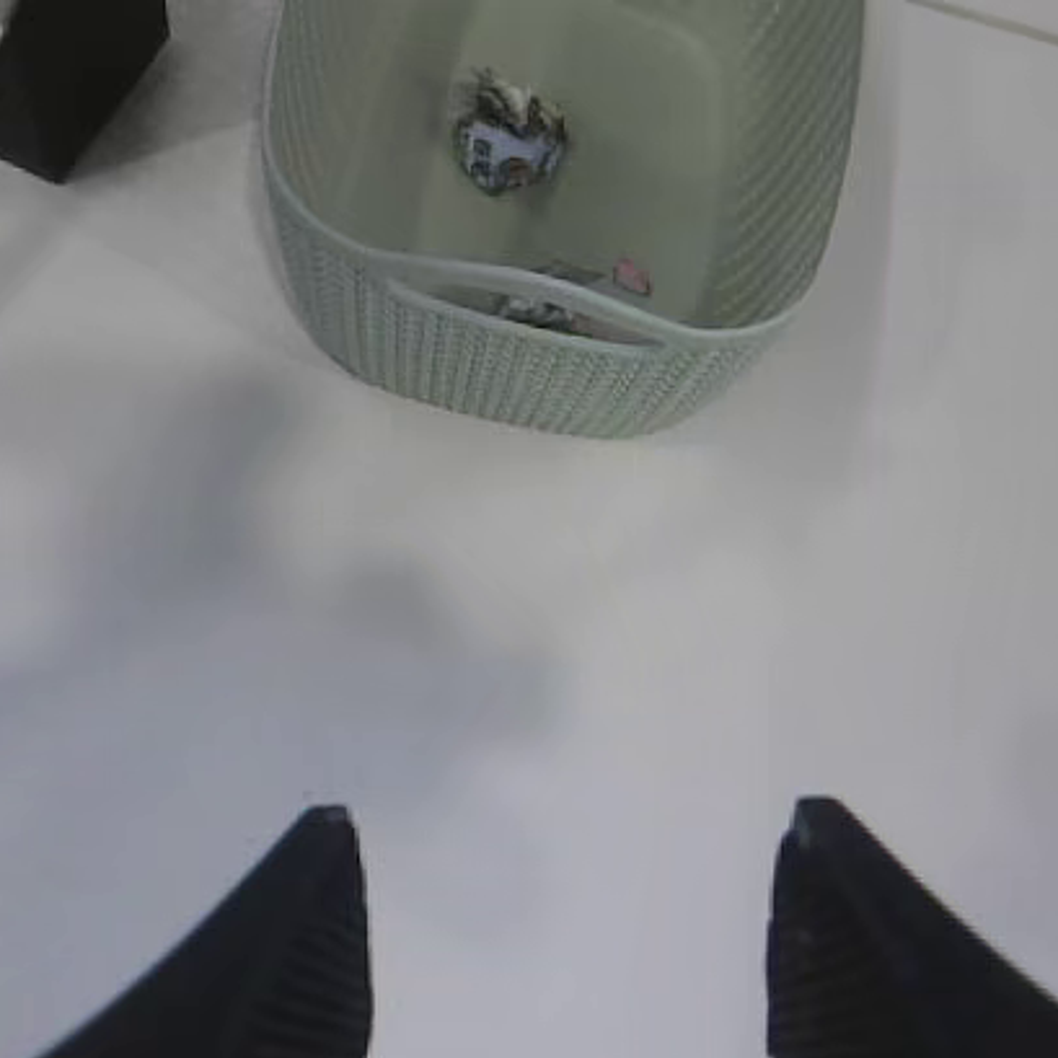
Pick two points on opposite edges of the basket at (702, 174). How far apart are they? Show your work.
Real size ≈ 14.6 cm
Edge pixels: (275, 218), (834, 218)
Size in pixels = 834 − 275 = 559 px
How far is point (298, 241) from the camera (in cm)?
31.9
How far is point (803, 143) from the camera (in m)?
0.386
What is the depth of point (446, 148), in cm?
42.8
